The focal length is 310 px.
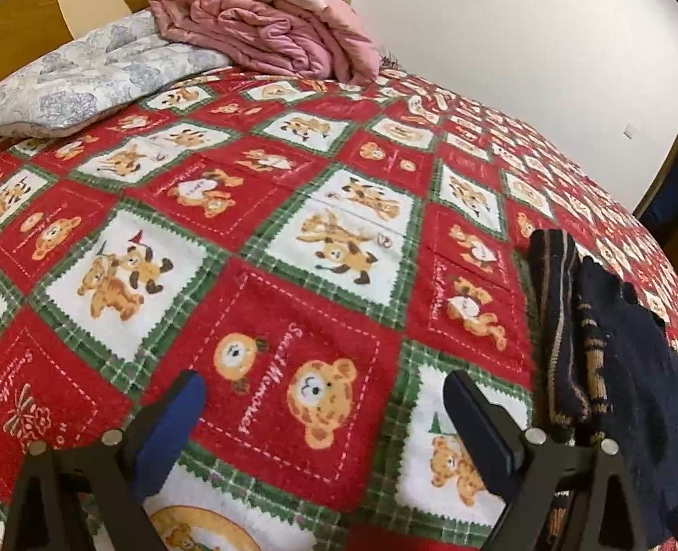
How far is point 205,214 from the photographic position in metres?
0.170

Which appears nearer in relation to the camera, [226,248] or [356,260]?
[226,248]

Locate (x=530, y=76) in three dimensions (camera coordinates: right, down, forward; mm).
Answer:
(1169, -1210, 1260)

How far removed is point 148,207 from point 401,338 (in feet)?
0.552

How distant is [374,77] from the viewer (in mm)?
496

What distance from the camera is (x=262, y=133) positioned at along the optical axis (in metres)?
0.279

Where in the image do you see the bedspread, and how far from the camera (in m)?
(281, 228), 0.179 m

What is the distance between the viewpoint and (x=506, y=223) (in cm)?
28.3

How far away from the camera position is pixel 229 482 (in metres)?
0.085

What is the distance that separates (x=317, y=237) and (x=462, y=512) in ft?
0.548

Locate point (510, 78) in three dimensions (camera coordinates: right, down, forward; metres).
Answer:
(1.036, -1.180, 1.313)

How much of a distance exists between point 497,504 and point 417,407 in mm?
67

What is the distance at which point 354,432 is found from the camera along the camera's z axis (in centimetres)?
11.0

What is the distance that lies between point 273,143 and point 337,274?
0.575ft

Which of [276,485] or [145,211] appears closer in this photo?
[276,485]

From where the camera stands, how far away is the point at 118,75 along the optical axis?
0.255 meters

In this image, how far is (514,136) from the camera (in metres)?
0.706

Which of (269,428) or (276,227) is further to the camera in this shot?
(276,227)
